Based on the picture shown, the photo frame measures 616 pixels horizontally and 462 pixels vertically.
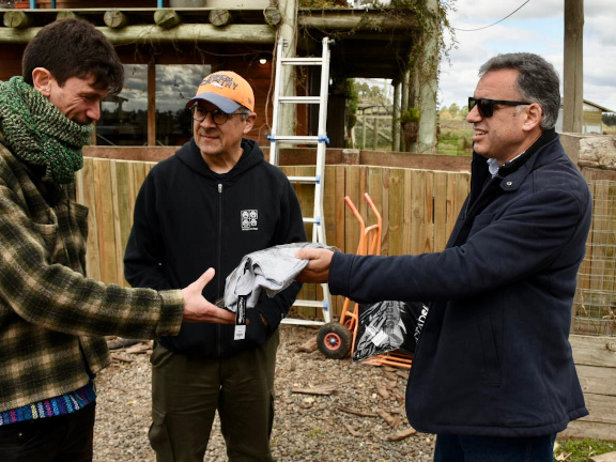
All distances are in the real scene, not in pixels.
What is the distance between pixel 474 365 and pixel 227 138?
1.57 metres

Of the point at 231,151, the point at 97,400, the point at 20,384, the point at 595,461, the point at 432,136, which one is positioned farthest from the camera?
the point at 432,136

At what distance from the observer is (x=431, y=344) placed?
2.11 metres

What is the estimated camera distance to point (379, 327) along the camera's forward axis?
562cm

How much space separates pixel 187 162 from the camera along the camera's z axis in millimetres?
2885

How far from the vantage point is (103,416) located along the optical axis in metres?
4.59

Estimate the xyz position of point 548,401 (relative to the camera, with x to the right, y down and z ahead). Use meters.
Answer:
(0.78, 0.55, 1.94)

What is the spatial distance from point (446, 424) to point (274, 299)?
1.11 meters

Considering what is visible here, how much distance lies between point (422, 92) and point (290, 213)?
671 centimetres

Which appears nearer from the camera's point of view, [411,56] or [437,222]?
[437,222]

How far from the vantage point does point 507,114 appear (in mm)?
2098

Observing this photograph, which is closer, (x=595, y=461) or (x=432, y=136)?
(x=595, y=461)

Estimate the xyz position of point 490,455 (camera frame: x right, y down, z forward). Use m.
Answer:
(0.61, 0.75, 2.00)

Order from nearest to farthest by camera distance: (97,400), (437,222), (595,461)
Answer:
(595,461) → (97,400) → (437,222)

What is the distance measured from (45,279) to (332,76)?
16.4 meters

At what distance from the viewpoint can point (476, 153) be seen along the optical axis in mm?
2314

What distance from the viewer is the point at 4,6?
1345 cm

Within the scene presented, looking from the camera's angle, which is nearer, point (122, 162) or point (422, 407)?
point (422, 407)

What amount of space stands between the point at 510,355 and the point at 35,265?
151 centimetres

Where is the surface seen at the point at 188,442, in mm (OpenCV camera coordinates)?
(-556, 985, 2816)

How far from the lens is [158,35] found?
10.8 m

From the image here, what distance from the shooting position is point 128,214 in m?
6.62

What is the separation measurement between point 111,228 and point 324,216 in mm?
2421
